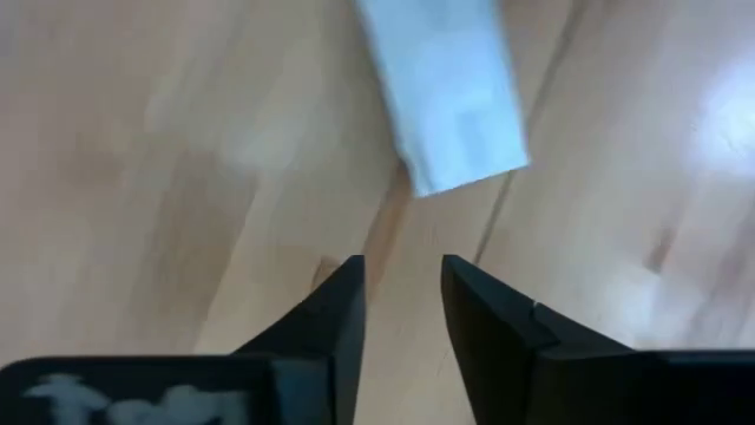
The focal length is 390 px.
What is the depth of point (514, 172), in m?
0.155
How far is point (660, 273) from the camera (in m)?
0.171
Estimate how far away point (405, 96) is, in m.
0.144
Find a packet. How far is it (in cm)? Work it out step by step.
Location: (448, 95)
Endpoints: (384, 100), (511, 65)
Size in pixels = √((511 − 384)² + (100 − 65)²) = 132 px
True size ≈ 5.3 cm
Distance from the camera = focal length × true size / size in pixels = 390 × 5.3 / 132 = 15.7 cm
